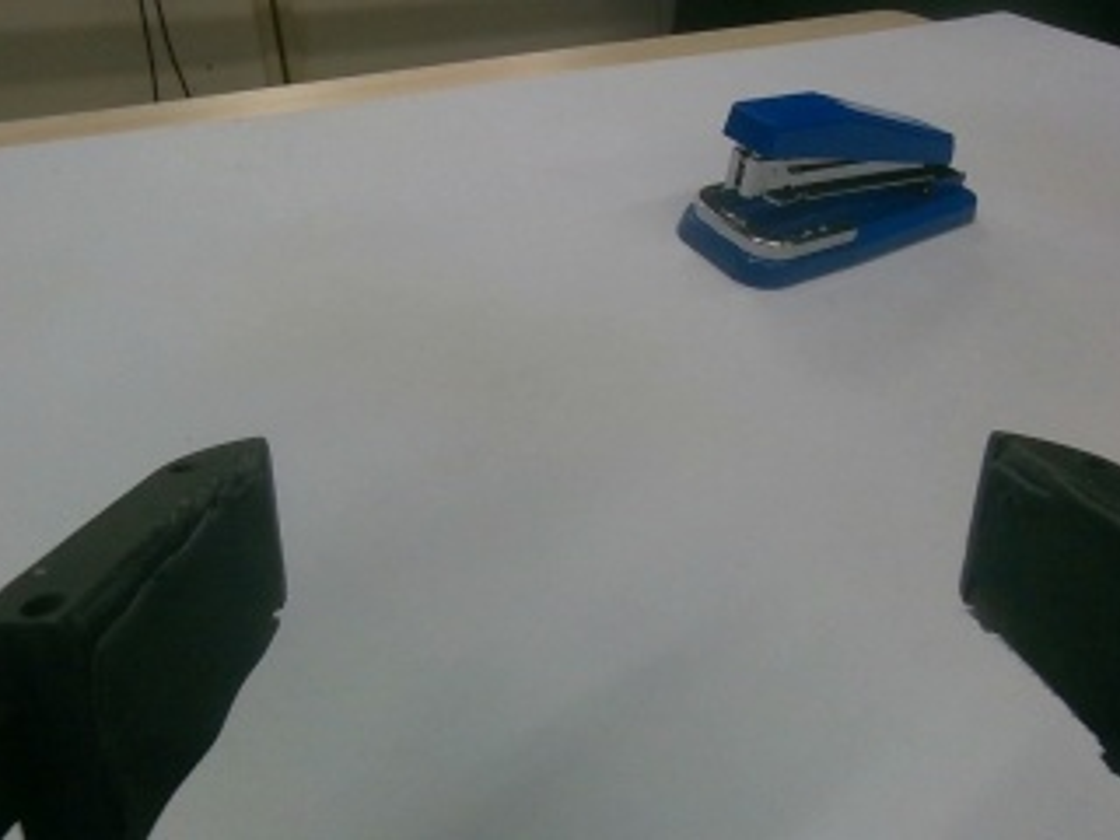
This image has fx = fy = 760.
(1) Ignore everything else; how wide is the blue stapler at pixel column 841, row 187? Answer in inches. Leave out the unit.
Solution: 2.6
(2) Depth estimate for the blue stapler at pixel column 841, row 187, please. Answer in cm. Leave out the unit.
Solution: 29.5
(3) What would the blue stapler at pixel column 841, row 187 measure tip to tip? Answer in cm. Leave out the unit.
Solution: 11.5
